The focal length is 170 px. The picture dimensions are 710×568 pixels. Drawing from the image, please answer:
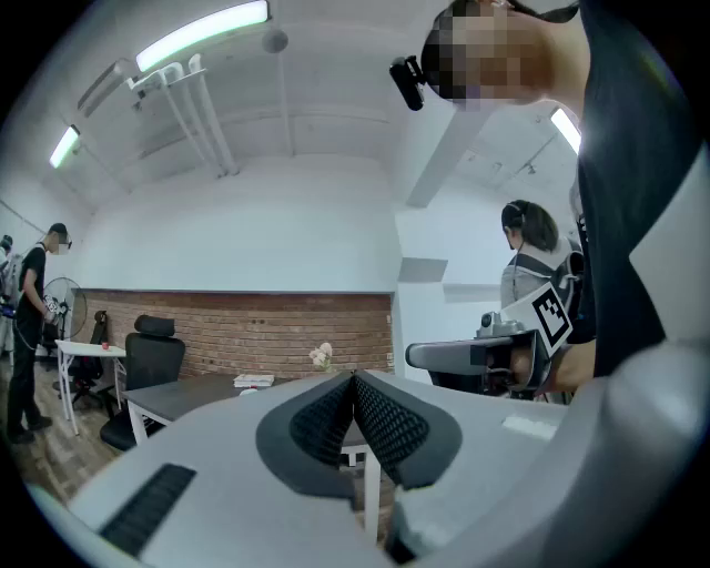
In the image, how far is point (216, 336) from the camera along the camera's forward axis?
1.18 m

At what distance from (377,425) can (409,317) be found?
123.8 cm

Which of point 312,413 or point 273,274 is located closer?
point 312,413

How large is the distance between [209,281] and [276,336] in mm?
755

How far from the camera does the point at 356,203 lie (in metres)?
1.55

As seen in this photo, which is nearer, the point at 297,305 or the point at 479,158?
the point at 297,305

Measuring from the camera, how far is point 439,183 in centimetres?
112.7

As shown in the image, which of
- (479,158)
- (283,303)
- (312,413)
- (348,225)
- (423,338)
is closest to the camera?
(312,413)

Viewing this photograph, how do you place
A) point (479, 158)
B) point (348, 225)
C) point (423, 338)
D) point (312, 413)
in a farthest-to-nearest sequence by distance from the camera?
point (479, 158), point (348, 225), point (423, 338), point (312, 413)

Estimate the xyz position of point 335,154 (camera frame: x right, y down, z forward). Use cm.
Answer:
(-22.4, -162.2, 176.1)

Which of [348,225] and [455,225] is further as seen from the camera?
[455,225]

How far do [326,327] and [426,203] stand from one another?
1.38 m

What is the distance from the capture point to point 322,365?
2.819 ft

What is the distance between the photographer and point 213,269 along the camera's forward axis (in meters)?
1.20

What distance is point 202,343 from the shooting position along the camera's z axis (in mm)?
1135

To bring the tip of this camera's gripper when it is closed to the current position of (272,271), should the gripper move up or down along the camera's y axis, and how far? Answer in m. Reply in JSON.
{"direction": "up", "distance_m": 0.172}

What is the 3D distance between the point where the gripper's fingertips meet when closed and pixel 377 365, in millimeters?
1336

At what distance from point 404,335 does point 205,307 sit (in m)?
1.72

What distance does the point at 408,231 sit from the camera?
4.129 feet

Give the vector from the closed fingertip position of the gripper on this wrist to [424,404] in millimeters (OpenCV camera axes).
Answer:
(21, -4, -52)

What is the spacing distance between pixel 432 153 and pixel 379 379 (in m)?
1.35

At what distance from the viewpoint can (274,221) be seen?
1.39 meters

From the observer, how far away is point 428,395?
0.07 metres

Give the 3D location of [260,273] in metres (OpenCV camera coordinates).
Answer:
(-0.745, -0.101, 1.240)

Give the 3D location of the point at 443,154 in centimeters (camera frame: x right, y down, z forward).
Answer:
(59.7, -88.1, 87.9)

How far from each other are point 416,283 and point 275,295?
1170 millimetres

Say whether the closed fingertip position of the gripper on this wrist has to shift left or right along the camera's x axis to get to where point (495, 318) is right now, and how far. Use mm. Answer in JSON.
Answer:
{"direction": "right", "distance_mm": 176}
